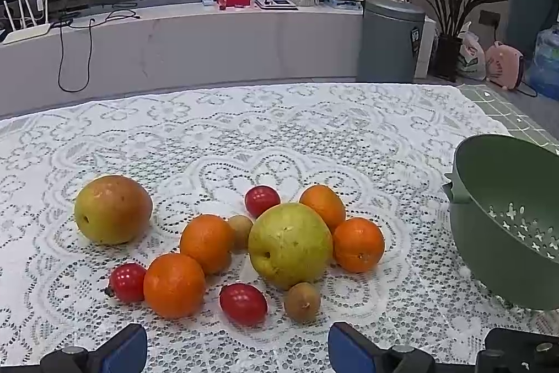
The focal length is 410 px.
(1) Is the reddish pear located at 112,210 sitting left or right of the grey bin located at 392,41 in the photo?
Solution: left
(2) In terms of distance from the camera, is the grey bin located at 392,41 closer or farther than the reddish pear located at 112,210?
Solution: farther
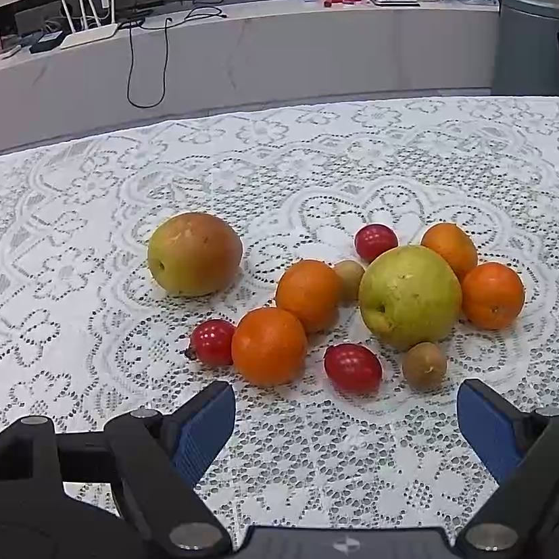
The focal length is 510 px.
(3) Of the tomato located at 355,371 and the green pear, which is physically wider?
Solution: green pear
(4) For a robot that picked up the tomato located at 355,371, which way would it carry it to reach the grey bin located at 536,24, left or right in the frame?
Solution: right
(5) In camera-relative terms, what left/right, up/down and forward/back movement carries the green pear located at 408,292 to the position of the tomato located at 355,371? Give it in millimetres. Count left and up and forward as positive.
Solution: [30, -45, -4]
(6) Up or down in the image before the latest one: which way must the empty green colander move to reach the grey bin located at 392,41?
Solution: up
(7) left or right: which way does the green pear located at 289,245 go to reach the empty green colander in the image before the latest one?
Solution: right
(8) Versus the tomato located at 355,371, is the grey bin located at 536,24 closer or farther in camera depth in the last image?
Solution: farther
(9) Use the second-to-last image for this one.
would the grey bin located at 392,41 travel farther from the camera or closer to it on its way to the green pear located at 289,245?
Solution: closer
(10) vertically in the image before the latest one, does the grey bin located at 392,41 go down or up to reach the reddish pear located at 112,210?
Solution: down
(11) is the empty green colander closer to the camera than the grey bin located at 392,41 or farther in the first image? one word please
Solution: closer
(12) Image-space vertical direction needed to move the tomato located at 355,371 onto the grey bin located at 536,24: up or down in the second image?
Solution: up
